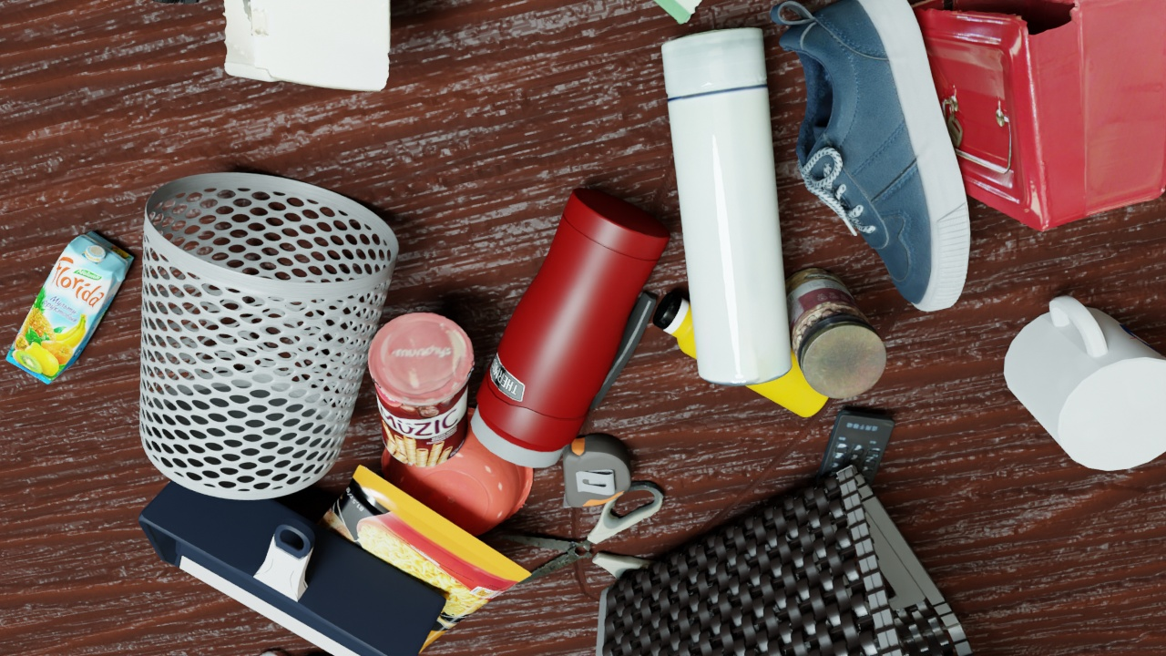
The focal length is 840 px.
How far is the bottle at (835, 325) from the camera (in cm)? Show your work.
Edge pixels: (789, 278), (865, 392)
Actual size across the view ≈ 9.8 cm
Size in the image = √((865 - 789)² + (392 - 278)²) = 137 px
Depth = focal length · actual size / size in the image = 840 · 9.8 / 137 = 60.1 cm
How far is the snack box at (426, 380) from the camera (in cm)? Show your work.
Edge pixels: (420, 312), (420, 467)
Actual size across the view ≈ 11.5 cm
Size in the image = 467 - 312 = 155 px
Depth = focal length · actual size / size in the image = 840 · 11.5 / 155 = 62.3 cm
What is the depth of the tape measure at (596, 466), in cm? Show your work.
Edge pixels: (595, 433), (595, 506)
Actual size across the view ≈ 6.1 cm
Size in the image = 506 - 433 = 73 px
Depth = focal length · actual size / size in the image = 840 · 6.1 / 73 = 70.2 cm
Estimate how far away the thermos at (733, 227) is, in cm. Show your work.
Edge pixels: (711, 31), (744, 384)
Actual size across the view ≈ 23.9 cm
Size in the image = √((744 - 711)² + (384 - 31)²) = 355 px
Depth = focal length · actual size / size in the image = 840 · 23.9 / 355 = 56.6 cm
